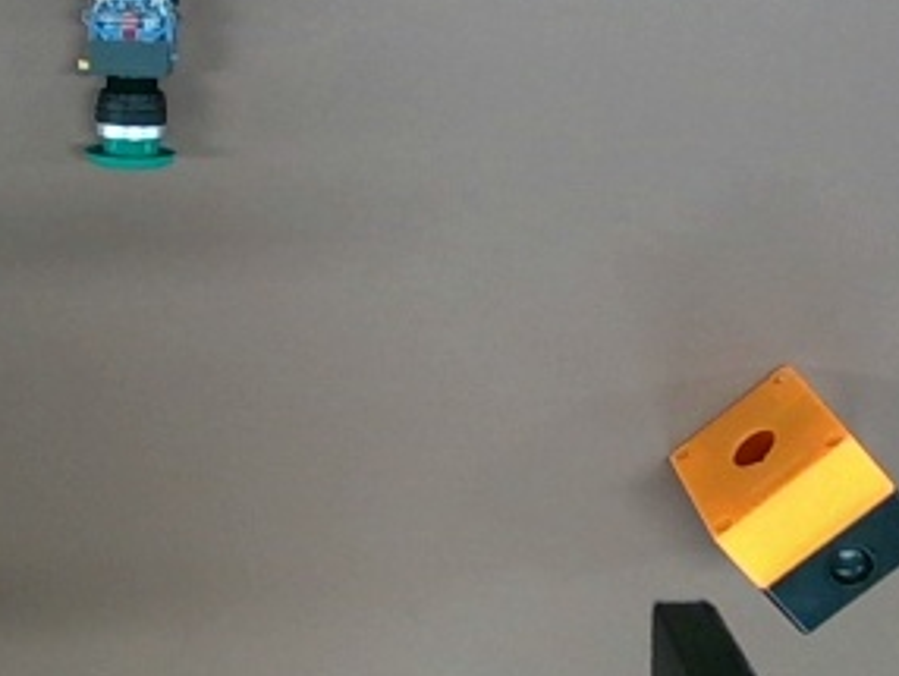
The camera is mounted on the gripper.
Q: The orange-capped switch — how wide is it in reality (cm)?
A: 9.3 cm
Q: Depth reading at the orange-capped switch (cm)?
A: 50.4 cm
